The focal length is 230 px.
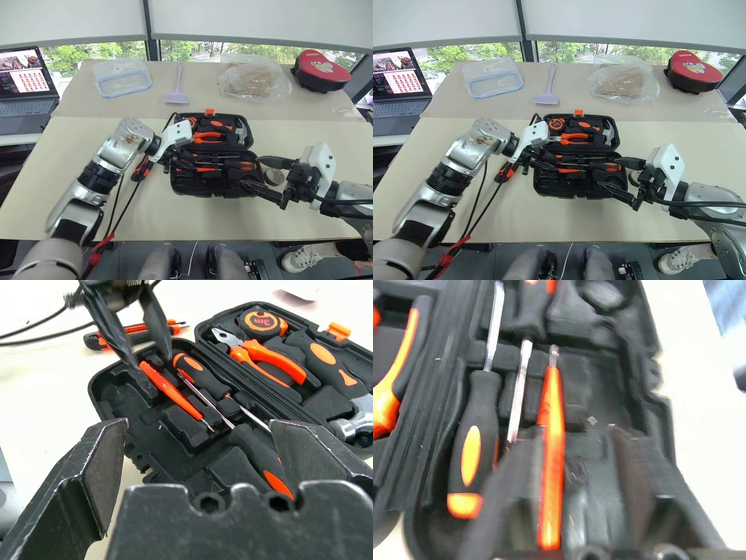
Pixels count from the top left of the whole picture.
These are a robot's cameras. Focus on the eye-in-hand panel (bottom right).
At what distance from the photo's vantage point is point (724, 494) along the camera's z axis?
15.7 cm

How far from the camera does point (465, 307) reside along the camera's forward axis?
0.155 meters

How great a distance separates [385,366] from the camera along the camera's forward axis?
0.137m

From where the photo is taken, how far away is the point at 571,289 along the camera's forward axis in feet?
0.614

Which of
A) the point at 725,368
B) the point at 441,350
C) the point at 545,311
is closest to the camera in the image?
the point at 441,350

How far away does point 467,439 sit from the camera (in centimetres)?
12.1

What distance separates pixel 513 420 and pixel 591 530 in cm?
7.7

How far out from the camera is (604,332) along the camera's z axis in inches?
7.19

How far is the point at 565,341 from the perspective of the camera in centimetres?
17.5

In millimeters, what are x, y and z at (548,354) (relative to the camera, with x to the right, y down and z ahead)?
(-8, -44, 156)

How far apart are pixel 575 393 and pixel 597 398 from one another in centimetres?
2.6

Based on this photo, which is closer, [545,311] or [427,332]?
[427,332]

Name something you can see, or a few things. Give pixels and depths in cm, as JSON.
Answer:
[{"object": "small orange tester screwdriver", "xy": [550, 455], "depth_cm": 13.5}]

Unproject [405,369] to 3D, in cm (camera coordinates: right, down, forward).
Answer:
(-8.8, -2.9, 13.1)

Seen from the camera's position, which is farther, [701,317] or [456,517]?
[701,317]

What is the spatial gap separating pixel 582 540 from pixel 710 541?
0.056m

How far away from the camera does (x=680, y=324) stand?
0.225m

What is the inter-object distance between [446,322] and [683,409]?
18.1 centimetres
